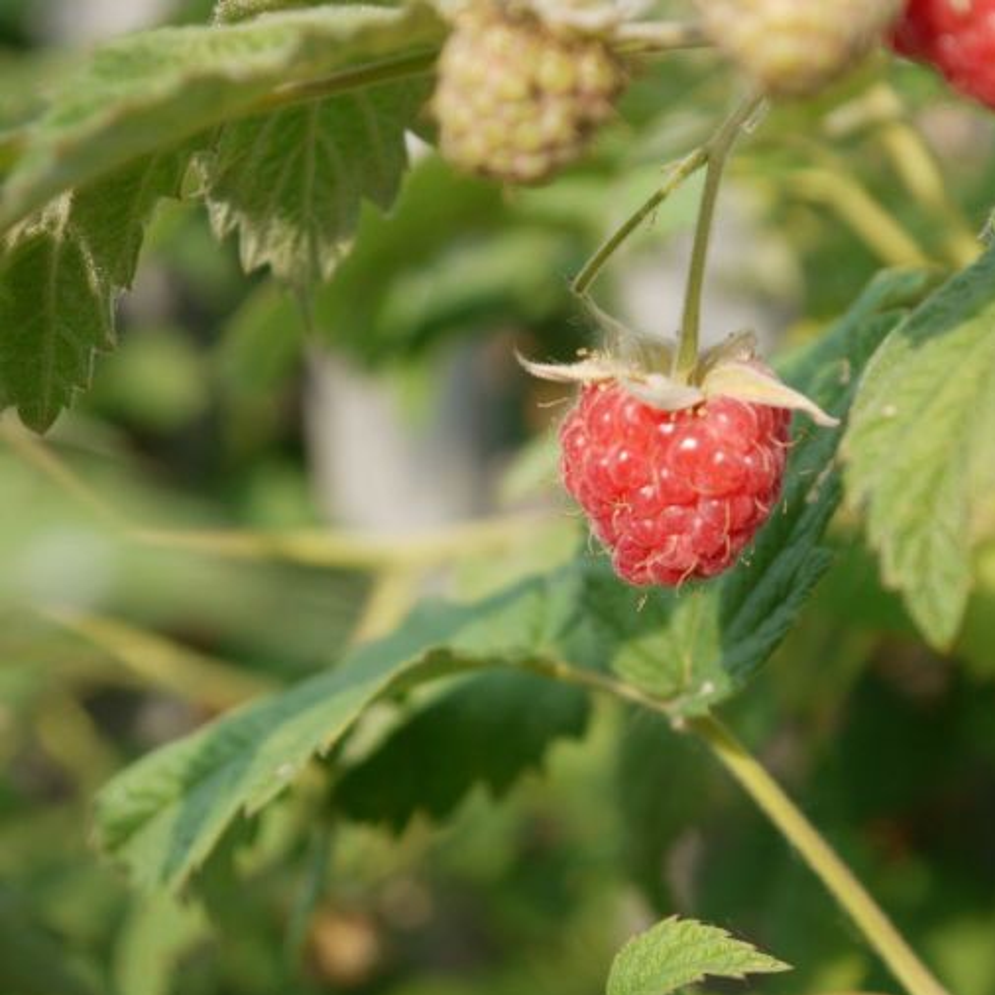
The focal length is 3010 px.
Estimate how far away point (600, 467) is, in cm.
25.2
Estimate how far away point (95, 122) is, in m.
0.206
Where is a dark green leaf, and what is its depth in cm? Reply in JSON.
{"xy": [992, 370], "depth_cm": 21.7}
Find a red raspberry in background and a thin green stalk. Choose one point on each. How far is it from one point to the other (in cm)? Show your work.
Red raspberry in background: at (673, 480), depth ≈ 24.7 cm
Thin green stalk: at (838, 881), depth ≈ 27.7 cm
Difference across the image ≈ 3.9 cm
Depth difference = 27.7 - 24.7 = 3.0 cm
Straight-line distance = √(difference across the image² + depth difference²) = √(3.9² + 3.0²) = 4.9 cm
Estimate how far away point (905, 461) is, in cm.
21.8
